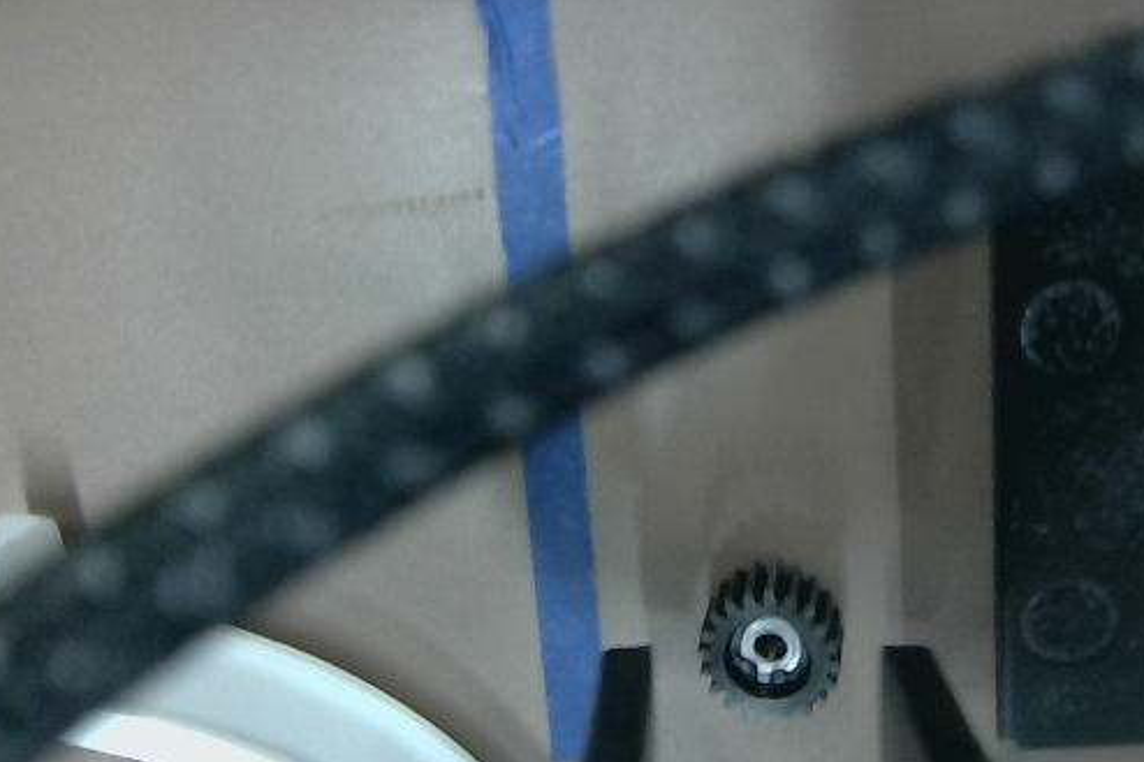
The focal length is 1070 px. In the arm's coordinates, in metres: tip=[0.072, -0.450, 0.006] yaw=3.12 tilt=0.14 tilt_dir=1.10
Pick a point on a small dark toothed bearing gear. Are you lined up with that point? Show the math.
Small dark toothed bearing gear: pixel (772, 628)
Spot straight below the gripper: (765, 688)
Gap right in the picture ≈ 0.002 m
Gap up in the picture ≈ 0.010 m
Picture right, in the arm's axes = (cos(yaw), sin(yaw)) = (cos(3.12), sin(3.12)) = (-1.000, 0.022)
Picture up, in the arm's axes = (-sin(yaw), cos(yaw)) = (-0.022, -1.000)
Move = gap right * picture right + gap up * picture up = 0.002 * (-1.000, 0.022) + 0.010 * (-0.022, -1.000) = (-0.002, -0.010) m
Goal = tip + move = (0.072, -0.450) + (-0.002, -0.010) = (0.070, -0.460) m
Length of the move = sqrt((-0.002)^2 + (-0.010)^2) = 0.010 m
Lined up (within 0.02 m)? 0.010 < 0.02, so yes
